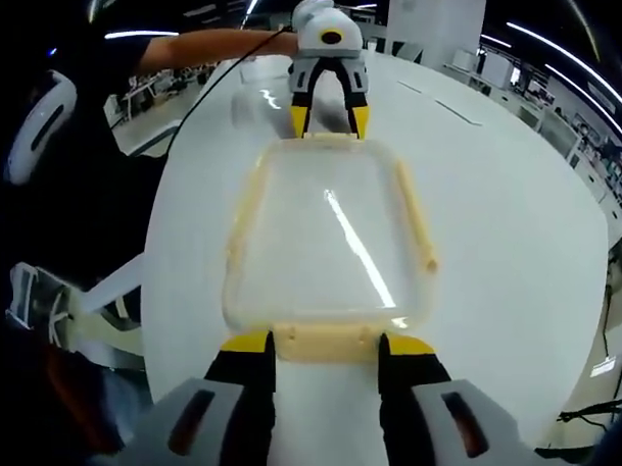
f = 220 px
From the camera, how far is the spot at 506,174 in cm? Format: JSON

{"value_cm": 22.0}

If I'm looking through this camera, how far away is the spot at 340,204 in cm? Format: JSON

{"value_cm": 18.4}

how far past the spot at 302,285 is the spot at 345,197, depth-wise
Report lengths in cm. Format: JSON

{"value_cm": 4.8}

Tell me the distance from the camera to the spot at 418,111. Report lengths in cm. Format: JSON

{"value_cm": 33.4}

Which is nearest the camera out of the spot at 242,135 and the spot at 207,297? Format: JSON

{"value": "spot at 207,297"}

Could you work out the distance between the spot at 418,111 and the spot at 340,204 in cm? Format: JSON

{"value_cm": 31.6}

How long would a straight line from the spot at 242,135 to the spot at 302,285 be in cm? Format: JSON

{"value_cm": 24.3}

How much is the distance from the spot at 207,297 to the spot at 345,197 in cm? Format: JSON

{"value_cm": 14.0}

